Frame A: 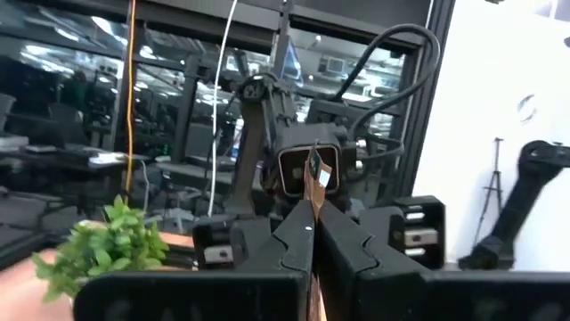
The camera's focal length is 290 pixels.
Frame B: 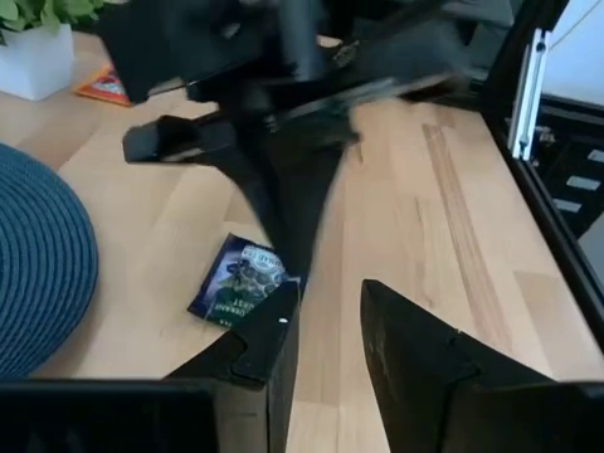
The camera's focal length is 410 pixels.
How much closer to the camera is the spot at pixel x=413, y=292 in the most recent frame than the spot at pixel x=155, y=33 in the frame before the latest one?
8.7 ft.
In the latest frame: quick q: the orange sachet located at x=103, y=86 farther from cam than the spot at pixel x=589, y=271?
Yes.
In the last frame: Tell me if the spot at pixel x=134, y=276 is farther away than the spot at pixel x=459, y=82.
Yes.
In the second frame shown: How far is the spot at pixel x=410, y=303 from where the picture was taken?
Approximately 0.3 ft.
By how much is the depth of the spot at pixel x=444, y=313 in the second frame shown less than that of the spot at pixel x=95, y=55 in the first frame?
8.5 ft.
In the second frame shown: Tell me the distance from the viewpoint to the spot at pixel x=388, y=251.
Approximately 1.1 ft.
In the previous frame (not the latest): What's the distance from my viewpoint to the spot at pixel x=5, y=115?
Approximately 8.0 ft.
